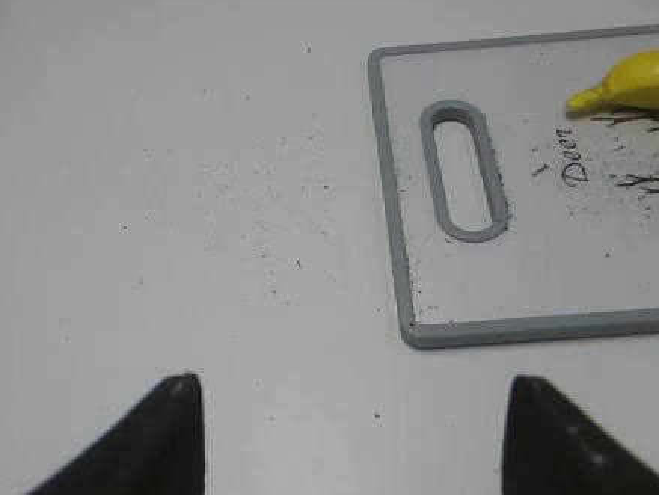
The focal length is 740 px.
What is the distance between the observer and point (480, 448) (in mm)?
338

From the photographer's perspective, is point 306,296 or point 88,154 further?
point 88,154

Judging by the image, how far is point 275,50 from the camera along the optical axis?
0.513 metres

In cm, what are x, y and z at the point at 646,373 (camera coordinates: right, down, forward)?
(15.2, 6.0, 35.5)

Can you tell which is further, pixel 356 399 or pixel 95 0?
pixel 95 0

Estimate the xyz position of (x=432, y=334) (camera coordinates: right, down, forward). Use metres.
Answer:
(0.050, 0.043, 0.363)

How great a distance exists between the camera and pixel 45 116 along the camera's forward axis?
1.600 ft

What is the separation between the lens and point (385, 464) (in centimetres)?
33.6

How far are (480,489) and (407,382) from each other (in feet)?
0.194

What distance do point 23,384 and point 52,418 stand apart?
2.7cm

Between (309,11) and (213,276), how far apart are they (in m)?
0.235

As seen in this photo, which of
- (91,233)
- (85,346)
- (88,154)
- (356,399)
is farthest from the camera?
(88,154)

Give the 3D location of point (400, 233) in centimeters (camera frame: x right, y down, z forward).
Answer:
(3.9, -0.8, 40.8)

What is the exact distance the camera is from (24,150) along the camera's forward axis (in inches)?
18.53

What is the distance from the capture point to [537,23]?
51.1 centimetres

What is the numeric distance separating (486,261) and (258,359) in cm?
12.9

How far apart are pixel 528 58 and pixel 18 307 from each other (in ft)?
1.131

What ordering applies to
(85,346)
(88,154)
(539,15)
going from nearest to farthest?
(85,346)
(88,154)
(539,15)

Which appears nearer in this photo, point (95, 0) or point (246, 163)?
point (246, 163)

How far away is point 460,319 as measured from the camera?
0.370 m

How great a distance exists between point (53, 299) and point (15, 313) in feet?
0.065

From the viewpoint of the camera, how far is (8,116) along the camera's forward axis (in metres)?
0.490

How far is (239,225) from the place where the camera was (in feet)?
1.388
